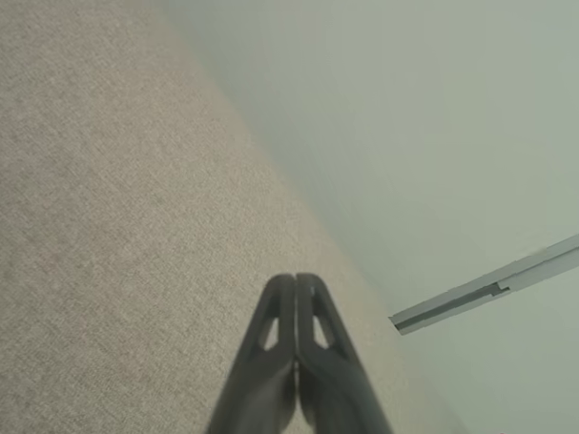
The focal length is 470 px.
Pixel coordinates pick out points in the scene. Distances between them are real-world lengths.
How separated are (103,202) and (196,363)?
97mm

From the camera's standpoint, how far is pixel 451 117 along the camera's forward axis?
0.78 m

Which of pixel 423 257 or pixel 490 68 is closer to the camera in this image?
pixel 490 68

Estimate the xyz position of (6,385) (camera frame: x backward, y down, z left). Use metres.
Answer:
(-0.166, 0.061, 0.103)

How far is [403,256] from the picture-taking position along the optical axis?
904 mm

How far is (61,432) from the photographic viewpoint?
0.570ft

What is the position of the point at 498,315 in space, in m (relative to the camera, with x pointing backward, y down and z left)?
(-0.955, 0.207, -0.440)

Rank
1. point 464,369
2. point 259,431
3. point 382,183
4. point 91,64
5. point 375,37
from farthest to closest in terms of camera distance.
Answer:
point 464,369, point 382,183, point 375,37, point 91,64, point 259,431

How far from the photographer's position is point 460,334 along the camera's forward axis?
988 mm

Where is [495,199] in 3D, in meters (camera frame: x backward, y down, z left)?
(-0.839, -0.031, -0.374)

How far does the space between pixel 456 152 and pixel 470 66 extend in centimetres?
14.1

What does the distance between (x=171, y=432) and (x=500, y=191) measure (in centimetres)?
76.9

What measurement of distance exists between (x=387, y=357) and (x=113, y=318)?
32.5cm

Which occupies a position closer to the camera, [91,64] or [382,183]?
[91,64]

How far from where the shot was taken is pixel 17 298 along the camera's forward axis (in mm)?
183

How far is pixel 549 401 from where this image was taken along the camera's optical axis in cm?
104.2

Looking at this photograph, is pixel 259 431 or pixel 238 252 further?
pixel 238 252

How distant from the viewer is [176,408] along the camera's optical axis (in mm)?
220

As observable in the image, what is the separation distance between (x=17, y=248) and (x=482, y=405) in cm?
114.0

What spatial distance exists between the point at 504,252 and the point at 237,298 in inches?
29.05

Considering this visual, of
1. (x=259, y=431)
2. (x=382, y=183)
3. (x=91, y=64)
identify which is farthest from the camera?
(x=382, y=183)

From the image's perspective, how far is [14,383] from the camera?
0.17 m

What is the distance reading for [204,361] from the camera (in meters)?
0.25
